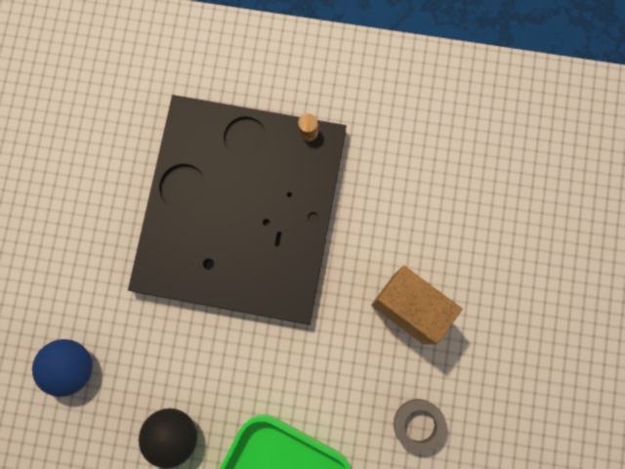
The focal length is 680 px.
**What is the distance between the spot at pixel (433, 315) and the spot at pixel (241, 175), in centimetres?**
24.6

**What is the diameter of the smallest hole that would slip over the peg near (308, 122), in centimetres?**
1.9

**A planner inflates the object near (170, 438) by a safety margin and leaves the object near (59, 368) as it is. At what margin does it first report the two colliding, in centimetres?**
7.1

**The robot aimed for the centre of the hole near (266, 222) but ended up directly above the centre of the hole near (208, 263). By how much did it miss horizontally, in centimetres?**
7.3

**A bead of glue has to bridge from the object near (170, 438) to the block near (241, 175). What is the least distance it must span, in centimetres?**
10.5

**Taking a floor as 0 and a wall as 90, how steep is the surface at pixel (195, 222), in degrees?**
0

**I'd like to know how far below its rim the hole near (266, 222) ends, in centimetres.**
1.1

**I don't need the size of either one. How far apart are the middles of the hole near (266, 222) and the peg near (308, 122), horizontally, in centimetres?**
10.5

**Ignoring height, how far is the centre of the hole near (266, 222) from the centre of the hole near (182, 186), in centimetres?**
9.5

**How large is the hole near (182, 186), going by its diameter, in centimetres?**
4.9

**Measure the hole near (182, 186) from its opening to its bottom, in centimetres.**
0.8

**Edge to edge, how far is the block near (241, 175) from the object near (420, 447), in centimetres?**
12.3

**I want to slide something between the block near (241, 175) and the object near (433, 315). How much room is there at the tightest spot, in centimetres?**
5.8

